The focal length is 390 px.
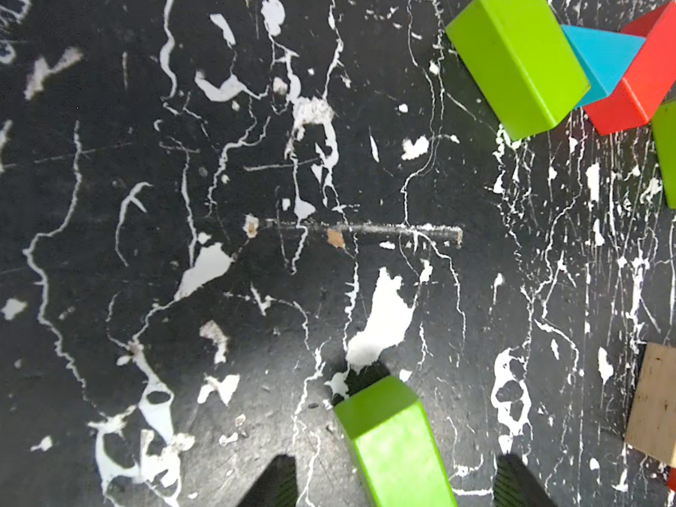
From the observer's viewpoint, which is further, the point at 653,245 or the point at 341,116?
the point at 653,245

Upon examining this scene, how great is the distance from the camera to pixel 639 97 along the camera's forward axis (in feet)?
0.550

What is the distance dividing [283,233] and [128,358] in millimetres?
66

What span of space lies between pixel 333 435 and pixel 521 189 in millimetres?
140

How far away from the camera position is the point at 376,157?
16.6 cm

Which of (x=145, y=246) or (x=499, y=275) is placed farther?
(x=499, y=275)

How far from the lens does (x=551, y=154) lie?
0.190 meters

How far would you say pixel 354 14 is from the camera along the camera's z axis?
0.163 m

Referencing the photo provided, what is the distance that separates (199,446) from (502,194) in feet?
0.537

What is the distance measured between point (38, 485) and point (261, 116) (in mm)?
137

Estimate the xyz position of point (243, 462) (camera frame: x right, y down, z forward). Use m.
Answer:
(-0.035, 0.075, 0.156)

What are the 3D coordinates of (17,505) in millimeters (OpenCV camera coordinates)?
(-99, 75, 140)

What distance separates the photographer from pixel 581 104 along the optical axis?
0.174 meters

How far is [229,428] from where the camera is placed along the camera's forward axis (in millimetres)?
155

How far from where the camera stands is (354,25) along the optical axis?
0.534 ft

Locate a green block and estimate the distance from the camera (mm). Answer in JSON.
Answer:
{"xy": [398, 475], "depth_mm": 141}

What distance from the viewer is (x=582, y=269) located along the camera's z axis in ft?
0.647

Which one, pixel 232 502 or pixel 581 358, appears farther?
pixel 581 358
